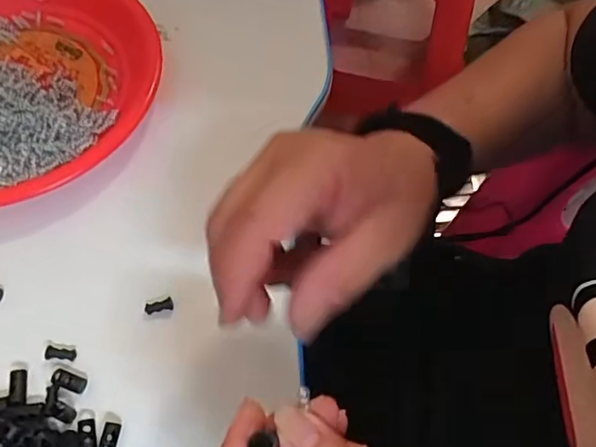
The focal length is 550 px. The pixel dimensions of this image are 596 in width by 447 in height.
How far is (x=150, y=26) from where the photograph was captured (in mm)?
425

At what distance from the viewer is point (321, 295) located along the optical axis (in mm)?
218

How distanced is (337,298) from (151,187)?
0.185m

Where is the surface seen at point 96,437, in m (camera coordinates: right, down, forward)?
(-0.109, 0.115, 0.296)

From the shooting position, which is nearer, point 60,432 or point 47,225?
point 60,432

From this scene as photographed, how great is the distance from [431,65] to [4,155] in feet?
3.594

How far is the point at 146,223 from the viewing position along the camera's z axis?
1.148 ft

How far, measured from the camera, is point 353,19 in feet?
5.240

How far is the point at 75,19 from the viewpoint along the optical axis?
1.477ft

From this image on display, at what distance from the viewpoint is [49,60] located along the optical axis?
428 millimetres

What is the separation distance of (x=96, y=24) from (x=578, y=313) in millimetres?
405

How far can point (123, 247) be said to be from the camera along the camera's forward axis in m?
0.346

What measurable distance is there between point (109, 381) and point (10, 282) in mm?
93

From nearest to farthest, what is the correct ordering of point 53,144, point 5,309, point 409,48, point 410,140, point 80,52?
point 410,140 → point 5,309 → point 53,144 → point 80,52 → point 409,48

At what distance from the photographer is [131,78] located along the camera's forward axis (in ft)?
1.347

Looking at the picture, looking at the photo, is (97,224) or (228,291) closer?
(228,291)

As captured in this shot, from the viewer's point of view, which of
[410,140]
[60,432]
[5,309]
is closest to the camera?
[410,140]

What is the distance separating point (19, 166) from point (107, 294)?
4.22 inches

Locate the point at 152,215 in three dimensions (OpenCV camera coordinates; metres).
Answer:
(-0.093, -0.005, 0.352)

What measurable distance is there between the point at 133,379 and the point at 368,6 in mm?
1505

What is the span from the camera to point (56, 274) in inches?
13.45

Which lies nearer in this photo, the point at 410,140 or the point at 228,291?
the point at 228,291

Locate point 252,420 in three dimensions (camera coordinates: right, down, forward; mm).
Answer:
(-15, 65, 182)
